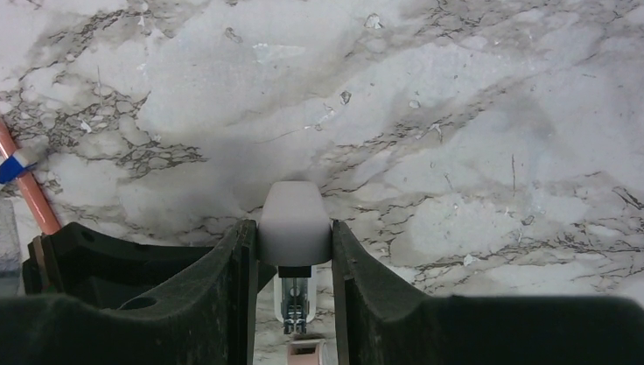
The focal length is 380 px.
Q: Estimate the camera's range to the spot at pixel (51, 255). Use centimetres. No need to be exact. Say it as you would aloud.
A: Eighteen centimetres
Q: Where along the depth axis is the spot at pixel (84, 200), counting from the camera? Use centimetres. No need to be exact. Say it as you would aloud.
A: Twenty-eight centimetres
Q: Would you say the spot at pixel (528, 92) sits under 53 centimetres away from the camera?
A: Yes
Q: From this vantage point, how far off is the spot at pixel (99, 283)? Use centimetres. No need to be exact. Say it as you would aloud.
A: Seventeen centimetres
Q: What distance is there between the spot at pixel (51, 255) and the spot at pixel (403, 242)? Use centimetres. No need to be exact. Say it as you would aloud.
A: Twenty centimetres
